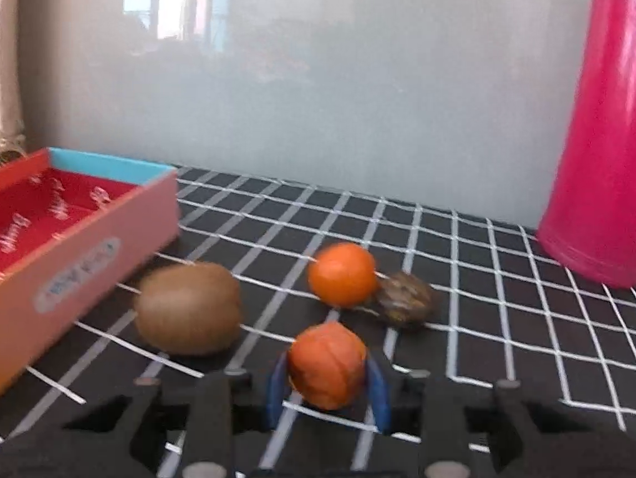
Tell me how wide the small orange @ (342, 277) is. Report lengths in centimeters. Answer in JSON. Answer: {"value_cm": 4.4}
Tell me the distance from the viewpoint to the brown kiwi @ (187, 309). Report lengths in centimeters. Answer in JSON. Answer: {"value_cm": 20.1}
